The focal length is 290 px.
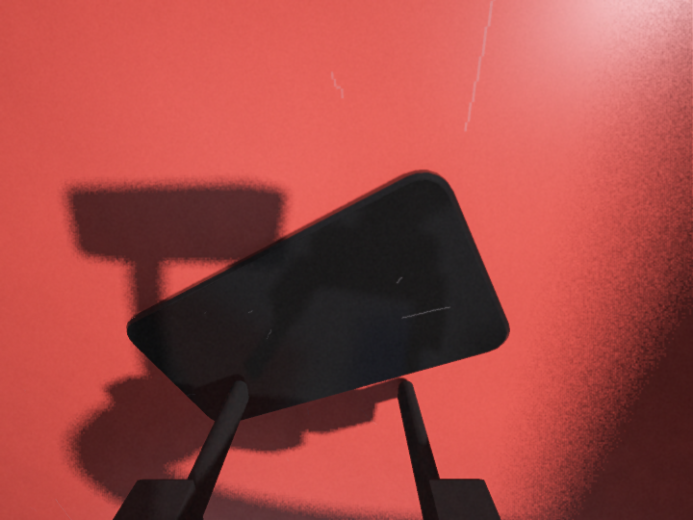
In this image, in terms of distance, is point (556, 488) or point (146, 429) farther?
point (146, 429)

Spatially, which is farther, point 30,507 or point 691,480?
point 30,507

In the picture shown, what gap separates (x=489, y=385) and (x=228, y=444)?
0.366 feet

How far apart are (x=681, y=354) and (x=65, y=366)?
0.971 ft

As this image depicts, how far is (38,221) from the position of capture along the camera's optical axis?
0.125 metres

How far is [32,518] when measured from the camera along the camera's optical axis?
295 mm

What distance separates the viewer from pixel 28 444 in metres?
0.222

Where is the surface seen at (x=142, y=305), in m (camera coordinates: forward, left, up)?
(0.139, 0.096, -0.022)

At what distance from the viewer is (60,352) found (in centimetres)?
16.5

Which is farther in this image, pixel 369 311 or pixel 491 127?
pixel 369 311

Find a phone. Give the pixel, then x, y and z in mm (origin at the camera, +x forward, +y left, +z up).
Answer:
(332,304), at (113, 5, -17)

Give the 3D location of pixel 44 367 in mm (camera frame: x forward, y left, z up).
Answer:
(173, 178, -63)

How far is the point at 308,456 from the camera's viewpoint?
0.578ft

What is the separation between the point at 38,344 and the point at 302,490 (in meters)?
0.181

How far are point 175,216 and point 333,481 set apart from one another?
7.15 inches

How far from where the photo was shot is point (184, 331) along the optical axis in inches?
5.16

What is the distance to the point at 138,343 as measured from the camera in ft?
0.456

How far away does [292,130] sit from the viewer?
9.4 centimetres
